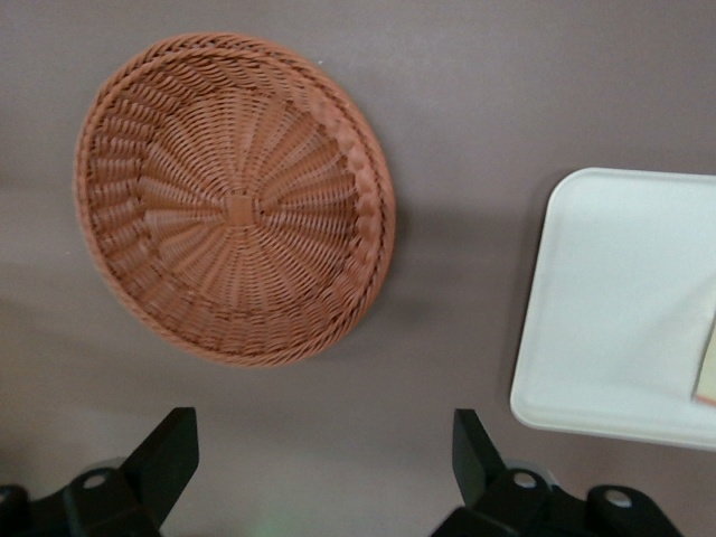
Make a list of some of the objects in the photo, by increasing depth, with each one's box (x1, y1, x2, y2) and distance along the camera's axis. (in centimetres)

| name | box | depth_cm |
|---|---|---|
| white plastic tray | [511, 169, 716, 450] | 41.3 |
| brown wicker basket | [75, 34, 395, 366] | 41.3 |

